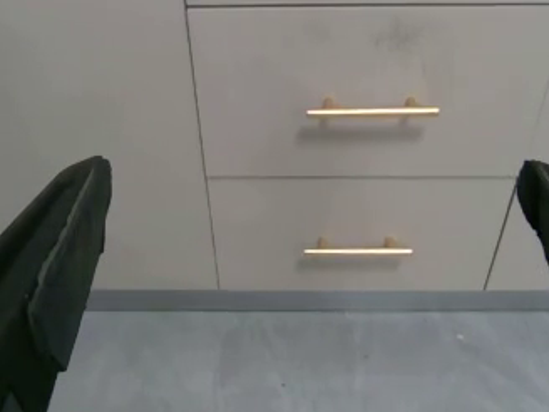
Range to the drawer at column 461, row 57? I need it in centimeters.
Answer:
60 centimeters
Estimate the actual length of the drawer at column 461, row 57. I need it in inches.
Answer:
16 inches
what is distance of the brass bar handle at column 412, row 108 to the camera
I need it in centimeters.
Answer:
64 centimeters
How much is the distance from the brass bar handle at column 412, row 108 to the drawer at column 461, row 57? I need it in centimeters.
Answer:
8 centimeters
